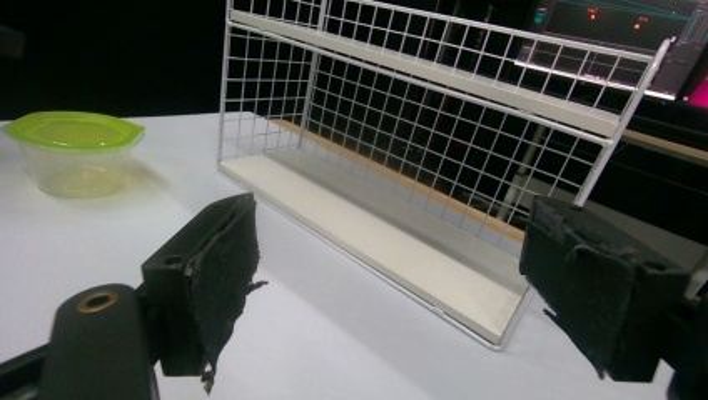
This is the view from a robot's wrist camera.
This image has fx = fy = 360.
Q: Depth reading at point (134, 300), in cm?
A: 6.1
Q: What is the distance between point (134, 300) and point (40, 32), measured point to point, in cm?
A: 62.8
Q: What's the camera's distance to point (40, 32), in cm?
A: 49.1
